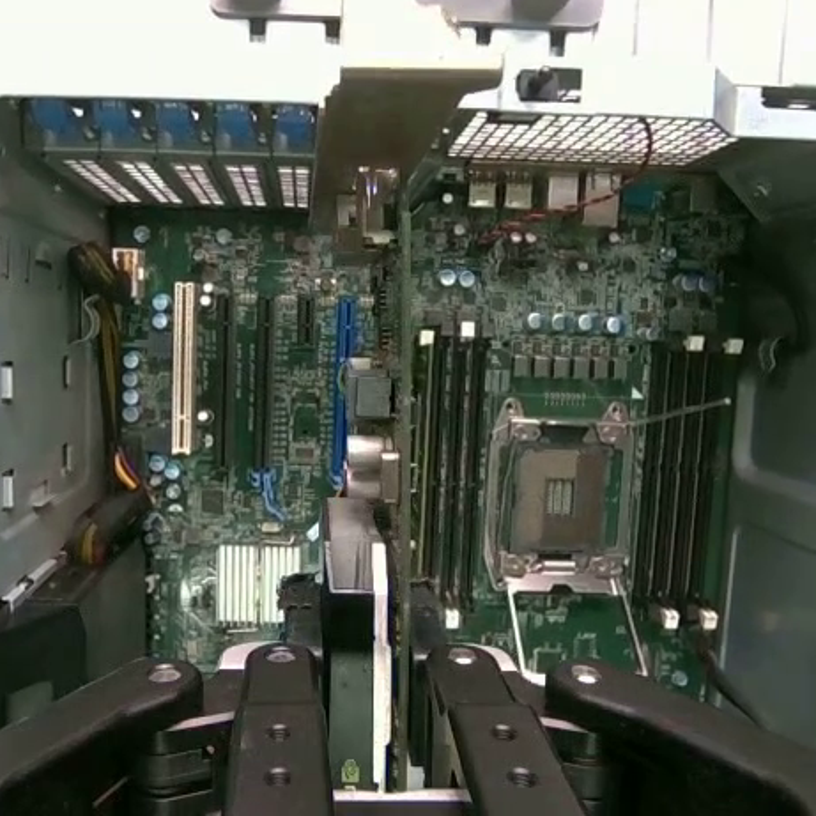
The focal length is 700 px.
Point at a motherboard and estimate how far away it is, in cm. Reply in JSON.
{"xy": [563, 390], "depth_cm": 36.3}
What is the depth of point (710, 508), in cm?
36.7
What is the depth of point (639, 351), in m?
0.363
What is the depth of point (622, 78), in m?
0.206
